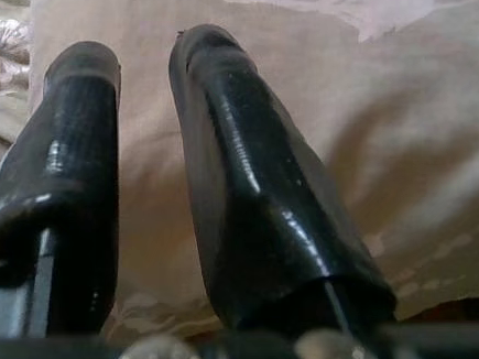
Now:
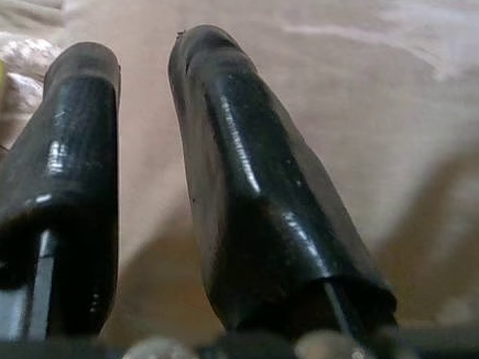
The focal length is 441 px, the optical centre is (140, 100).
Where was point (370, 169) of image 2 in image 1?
[299, 122]
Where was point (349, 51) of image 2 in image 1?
[283, 17]
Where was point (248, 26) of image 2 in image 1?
out of view
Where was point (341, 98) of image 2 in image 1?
[275, 60]
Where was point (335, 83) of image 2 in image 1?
[269, 47]
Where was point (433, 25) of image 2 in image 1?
out of view
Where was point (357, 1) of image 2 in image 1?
out of view
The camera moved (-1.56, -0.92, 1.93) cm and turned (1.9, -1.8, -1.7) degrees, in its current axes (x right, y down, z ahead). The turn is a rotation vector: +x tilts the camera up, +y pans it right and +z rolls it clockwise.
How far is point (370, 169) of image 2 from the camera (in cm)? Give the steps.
In image 1: (299, 122)
Lens distortion: small
With the camera's turn undone = (299, 122) rotated by (-1.9, 1.8, 1.7) degrees = (314, 142)
Shift in x = 314 - 370 = -56 px
Pixels from centre = 314 - 140 = 174 px
Depth = (focal length * move right - pixels from centre * move ahead) / shift = (441 * (-1.56) - 174 * 1.93) / (-56) = (-687.96 - 335.82) / (-56) = -1023.78 / (-56) = 18.3 cm
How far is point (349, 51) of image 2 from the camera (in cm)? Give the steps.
In image 1: (283, 17)
Lens distortion: small
With the camera's turn undone = (283, 17) rotated by (-1.9, 1.8, 1.7) degrees = (300, 36)
Shift in x = 300 - 349 = -49 px
Pixels from centre = 300 - 140 = 160 px
Depth = (focal length * move right - pixels from centre * move ahead) / shift = (441 * (-1.56) - 160 * 1.93) / (-49) = (-687.96 - 308.8) / (-49) = -996.76 / (-49) = 20.3 cm
